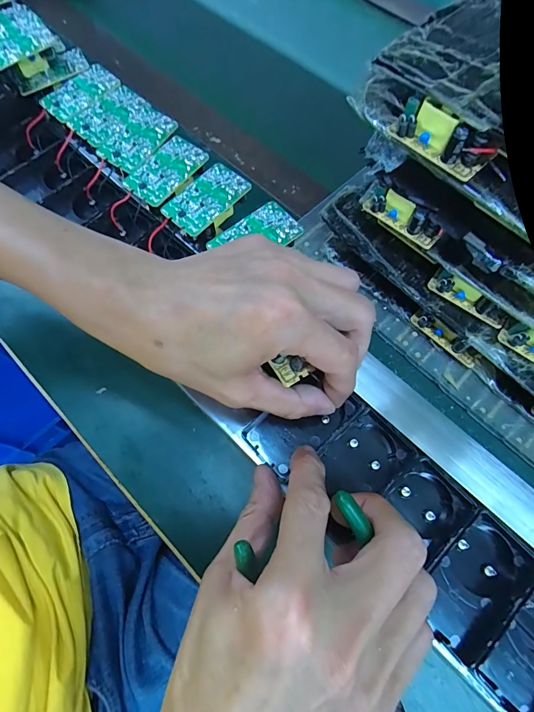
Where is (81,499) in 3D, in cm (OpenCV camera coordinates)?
(-19.7, 15.2, 38.6)

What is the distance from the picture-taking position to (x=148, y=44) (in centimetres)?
47.7

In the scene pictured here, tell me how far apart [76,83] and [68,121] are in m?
0.04

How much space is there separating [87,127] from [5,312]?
187mm

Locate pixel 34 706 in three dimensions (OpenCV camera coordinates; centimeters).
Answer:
(-17.4, 26.3, 27.2)

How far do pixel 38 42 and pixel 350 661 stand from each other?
1.526 feet

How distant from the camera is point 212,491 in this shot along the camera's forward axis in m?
0.28

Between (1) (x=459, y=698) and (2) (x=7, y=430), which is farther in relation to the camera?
(2) (x=7, y=430)

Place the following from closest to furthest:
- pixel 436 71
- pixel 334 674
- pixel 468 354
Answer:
pixel 334 674
pixel 436 71
pixel 468 354

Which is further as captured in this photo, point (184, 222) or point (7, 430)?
point (7, 430)

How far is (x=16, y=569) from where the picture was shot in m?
0.31

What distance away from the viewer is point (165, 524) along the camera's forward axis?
27.8 cm

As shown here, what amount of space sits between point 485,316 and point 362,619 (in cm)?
23.7

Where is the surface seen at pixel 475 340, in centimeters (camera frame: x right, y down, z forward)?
(16.3, -1.2, 28.3)

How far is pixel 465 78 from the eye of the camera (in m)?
0.22

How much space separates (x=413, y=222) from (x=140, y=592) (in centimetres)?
40.9

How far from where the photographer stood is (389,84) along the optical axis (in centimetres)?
26.0

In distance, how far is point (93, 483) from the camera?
417mm

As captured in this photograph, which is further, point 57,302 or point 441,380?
point 441,380

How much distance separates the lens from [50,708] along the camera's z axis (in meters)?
0.28

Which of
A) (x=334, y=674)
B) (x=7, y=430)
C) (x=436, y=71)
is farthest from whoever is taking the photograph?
(x=7, y=430)

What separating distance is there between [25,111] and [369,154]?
11.58 inches

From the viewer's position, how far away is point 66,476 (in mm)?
416
